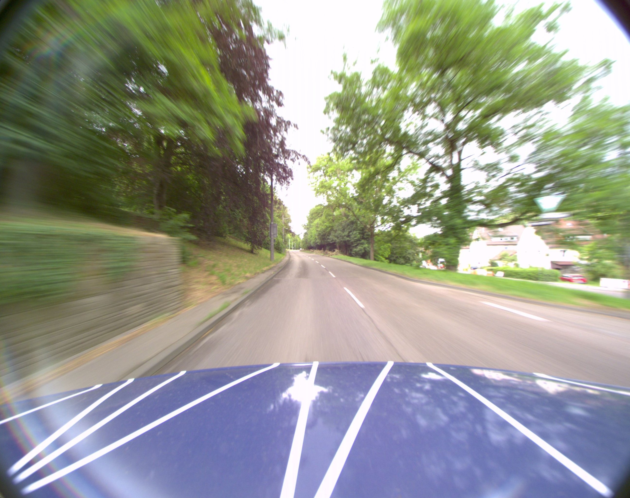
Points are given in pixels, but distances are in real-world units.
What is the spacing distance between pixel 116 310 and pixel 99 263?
33.6 inches

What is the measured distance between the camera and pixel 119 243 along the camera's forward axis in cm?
402

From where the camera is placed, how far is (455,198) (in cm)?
1269

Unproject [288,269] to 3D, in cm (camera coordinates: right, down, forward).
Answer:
(-227, 142, 1789)

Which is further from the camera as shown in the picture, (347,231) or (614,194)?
(347,231)

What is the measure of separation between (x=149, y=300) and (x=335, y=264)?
18156mm

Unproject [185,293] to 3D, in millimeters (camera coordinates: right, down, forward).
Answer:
(-3912, 1241, 6598)

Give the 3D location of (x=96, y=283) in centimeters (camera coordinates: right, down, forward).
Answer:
(-346, 50, 349)

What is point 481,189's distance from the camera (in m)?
14.1

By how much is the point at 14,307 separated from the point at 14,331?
303 mm

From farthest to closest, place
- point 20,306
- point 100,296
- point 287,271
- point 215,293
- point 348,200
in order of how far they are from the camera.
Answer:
1. point 348,200
2. point 287,271
3. point 215,293
4. point 100,296
5. point 20,306

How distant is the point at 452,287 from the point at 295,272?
993 centimetres

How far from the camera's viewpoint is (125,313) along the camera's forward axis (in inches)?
157

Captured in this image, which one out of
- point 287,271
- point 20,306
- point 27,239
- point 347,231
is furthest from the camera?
point 347,231

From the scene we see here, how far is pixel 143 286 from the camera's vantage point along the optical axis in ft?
14.5

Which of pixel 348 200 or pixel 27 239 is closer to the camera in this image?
pixel 27 239

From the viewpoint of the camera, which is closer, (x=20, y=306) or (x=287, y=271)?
(x=20, y=306)

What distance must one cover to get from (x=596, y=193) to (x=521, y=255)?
48.9 m

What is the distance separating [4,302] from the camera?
238 centimetres

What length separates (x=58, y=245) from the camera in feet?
9.76

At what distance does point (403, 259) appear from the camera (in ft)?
163

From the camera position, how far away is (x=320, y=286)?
9.63 meters

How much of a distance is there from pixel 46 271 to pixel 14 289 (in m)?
0.38
